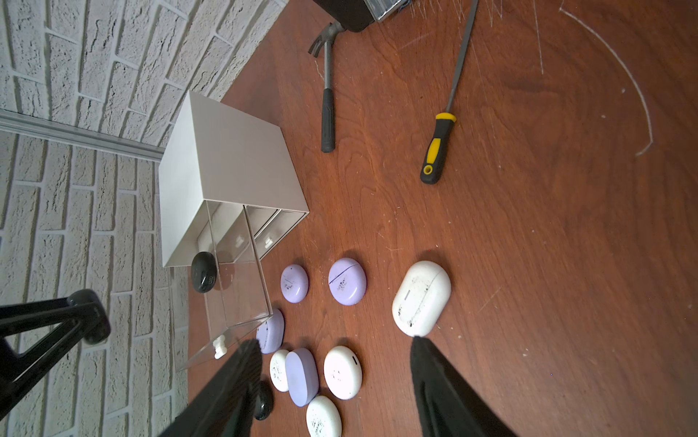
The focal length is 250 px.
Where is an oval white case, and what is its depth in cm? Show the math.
Position in the image: (422, 295)
Edges: (404, 332), (438, 264)
Apparent span = sqrt((438 - 404)**2 + (332 - 264)**2) = 76 px
Physical span ~ 6.5 cm
Depth = focal length * physical span / apparent span = 250 * 6.5 / 76 = 21.4 cm
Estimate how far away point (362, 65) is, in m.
0.307
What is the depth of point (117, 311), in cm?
63.0
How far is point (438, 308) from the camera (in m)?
0.209
